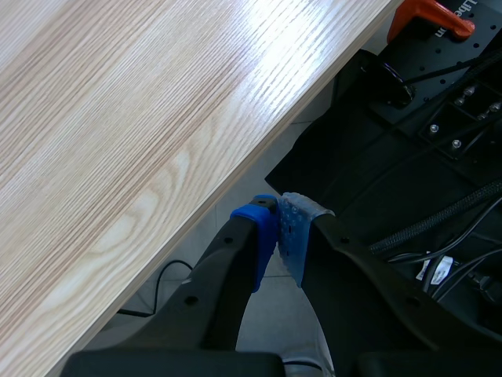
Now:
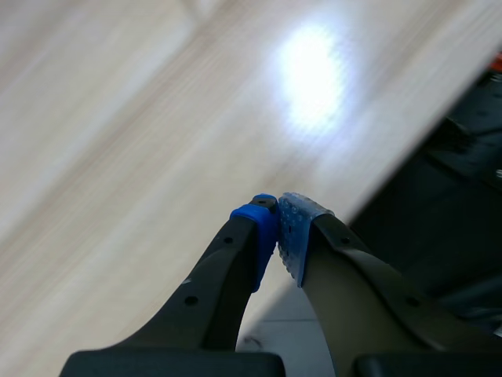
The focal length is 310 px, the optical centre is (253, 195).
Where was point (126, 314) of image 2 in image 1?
[19, 250]
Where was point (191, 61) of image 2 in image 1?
out of view
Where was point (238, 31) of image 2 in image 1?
out of view
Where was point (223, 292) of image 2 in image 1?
on the gripper
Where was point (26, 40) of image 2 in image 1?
out of view
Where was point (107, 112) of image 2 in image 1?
out of view
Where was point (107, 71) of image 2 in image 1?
out of view
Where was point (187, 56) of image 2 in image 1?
out of view
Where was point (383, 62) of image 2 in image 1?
out of view
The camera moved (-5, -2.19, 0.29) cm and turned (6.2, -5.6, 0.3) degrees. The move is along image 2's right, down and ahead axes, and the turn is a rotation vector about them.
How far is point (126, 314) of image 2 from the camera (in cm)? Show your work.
Match in image 1: (19, 250)
Lens distortion: small
Corrected for the turn = (19, 250) rotated by (-6.2, 5.6, -0.3) degrees = (59, 282)
Parallax in x = 59 - 126 = -67 px
Pixels from centre = 59 - 253 = -194 px
Depth = (focal length * move right - pixels from centre * move ahead) / parallax = (310 * (-5) - (-194) * 0.29) / (-67) = (-1550 - (-56.26)) / (-67) = -1493.74 / (-67) = 22.3 cm
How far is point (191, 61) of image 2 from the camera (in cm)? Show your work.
Match in image 1: out of view, so can't triangulate
Estimated depth ≈ 26.3 cm
